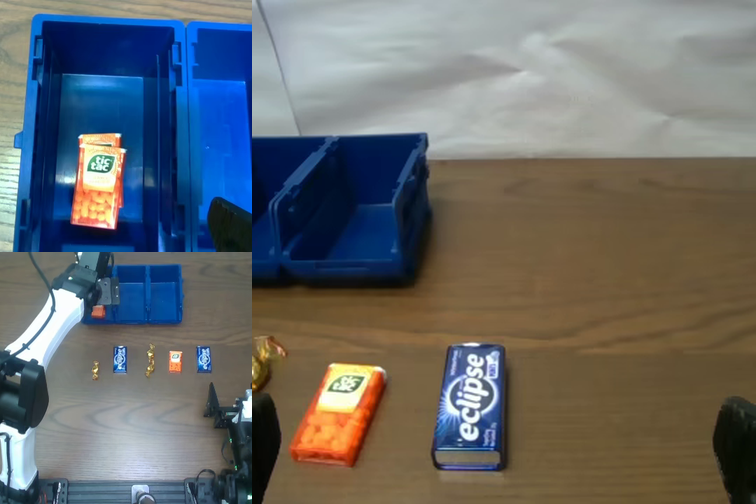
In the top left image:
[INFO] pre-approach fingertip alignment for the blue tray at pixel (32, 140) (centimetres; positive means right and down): -3.8, -0.9
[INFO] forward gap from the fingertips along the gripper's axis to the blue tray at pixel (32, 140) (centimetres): 4.1
